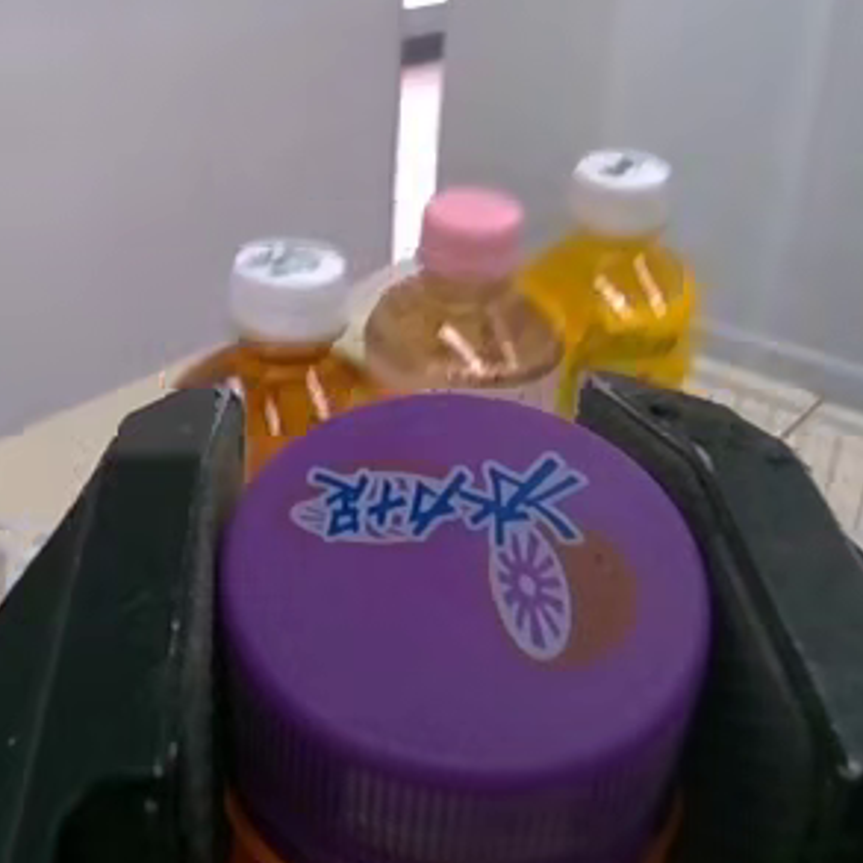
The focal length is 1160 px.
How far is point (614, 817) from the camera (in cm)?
6.5
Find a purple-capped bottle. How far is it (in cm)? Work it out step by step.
Pixel: (466, 617)
Opposite edges: (228, 674), (702, 674)
Apparent size = 702 - 228 = 474 px
Real size ≈ 2.7 cm
Distance from the camera = focal length × real size / apparent size = 1160 × 2.7 / 474 = 6.6 cm
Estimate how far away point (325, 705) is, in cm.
6.5
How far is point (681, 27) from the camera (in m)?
0.98
